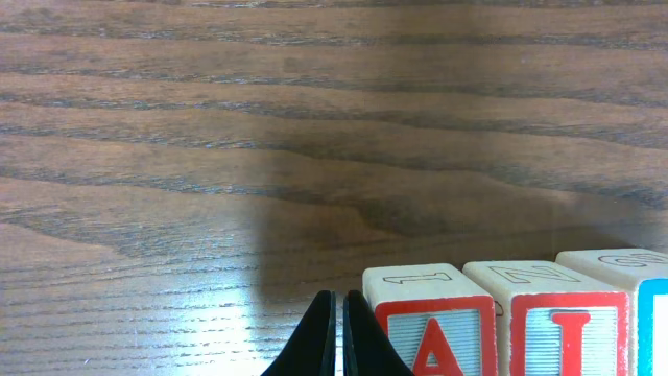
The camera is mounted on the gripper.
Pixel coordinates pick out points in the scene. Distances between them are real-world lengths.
| distance point (x=296, y=151) to point (x=387, y=245) | 4.2 cm |
| camera depth of point (x=296, y=151) | 10.8 cm |
| point (x=217, y=165) distance from lens | 10.8 cm |
| point (x=609, y=47) depth (from camera) | 10.9 cm |
